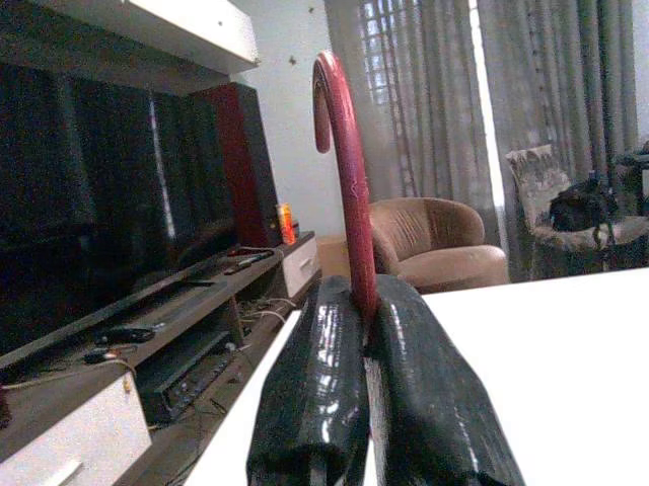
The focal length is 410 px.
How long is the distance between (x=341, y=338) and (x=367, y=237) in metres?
0.020

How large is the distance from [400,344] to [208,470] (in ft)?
1.275

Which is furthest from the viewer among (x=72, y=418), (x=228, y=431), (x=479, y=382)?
(x=72, y=418)

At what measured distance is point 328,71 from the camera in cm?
8.0

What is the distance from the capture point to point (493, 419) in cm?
6.4

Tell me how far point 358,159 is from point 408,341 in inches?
1.32

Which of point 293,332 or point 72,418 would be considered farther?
point 72,418

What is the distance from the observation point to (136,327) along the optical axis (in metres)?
1.167

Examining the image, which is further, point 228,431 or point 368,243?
point 228,431

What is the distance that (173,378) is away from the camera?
3.767 ft

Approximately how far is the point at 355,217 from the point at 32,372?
116.7 centimetres

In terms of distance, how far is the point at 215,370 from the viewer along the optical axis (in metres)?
1.287

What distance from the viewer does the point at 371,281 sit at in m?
0.077

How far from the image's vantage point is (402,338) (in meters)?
0.070

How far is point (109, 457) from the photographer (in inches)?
34.92

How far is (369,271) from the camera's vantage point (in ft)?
0.254

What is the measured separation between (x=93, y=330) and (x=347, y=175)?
1302 mm

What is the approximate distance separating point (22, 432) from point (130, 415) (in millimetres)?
224

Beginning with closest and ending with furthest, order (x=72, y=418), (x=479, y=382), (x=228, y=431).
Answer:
(x=479, y=382) < (x=228, y=431) < (x=72, y=418)

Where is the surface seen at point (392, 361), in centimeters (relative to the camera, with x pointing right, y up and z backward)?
(1.1, -1.9, -6.7)

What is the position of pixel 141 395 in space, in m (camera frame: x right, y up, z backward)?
(-0.470, -0.384, -1.041)

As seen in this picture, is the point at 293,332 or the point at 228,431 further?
the point at 228,431

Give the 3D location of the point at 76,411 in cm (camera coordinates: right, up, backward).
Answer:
(-51.0, -34.2, -83.9)
